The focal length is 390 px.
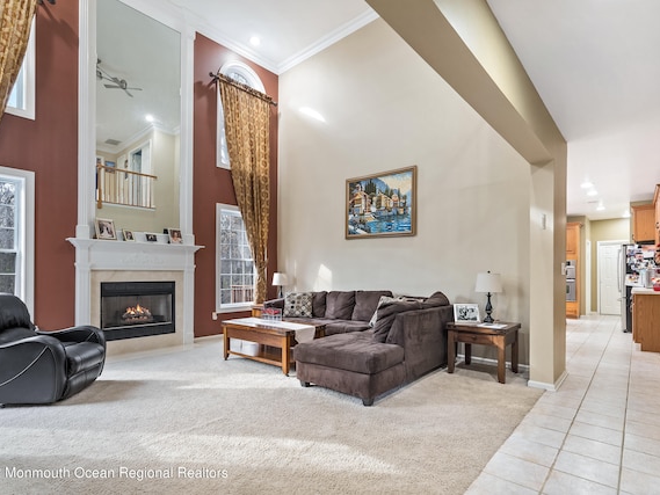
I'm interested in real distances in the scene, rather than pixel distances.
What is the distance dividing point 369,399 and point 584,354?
3.86 meters

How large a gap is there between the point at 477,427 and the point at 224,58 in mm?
6507

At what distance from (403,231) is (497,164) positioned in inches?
58.3

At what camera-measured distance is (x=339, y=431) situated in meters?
2.72

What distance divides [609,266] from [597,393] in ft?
26.6

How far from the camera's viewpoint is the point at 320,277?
6.55 meters

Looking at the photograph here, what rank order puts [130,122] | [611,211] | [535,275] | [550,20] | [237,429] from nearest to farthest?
[550,20] < [237,429] < [535,275] < [130,122] < [611,211]

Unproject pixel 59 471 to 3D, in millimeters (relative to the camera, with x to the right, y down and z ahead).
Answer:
(-1518, 1256, 2196)

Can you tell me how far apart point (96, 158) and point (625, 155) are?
6764 millimetres

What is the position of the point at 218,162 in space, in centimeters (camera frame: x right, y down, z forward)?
(-183, -139, 642)

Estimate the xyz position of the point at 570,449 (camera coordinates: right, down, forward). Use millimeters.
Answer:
(1531, 1288, 2503)

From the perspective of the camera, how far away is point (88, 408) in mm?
3127

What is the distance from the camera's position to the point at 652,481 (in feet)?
6.99

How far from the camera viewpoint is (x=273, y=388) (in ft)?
12.1

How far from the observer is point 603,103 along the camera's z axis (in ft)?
11.0

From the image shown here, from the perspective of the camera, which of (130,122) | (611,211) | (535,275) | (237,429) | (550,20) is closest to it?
(550,20)

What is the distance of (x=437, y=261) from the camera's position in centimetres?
517

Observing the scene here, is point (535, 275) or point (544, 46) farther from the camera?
point (535, 275)

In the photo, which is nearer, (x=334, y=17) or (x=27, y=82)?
(x=27, y=82)

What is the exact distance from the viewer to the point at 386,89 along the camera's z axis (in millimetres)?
5802

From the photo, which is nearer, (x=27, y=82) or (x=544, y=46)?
(x=544, y=46)

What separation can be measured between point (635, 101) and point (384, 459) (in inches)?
138

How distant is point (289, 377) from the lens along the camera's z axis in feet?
13.3
